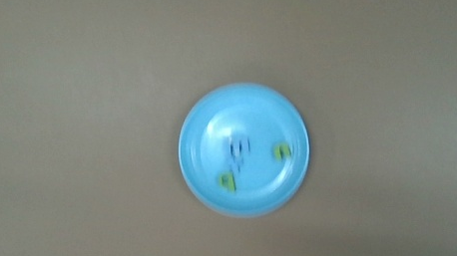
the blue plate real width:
7.9 inches
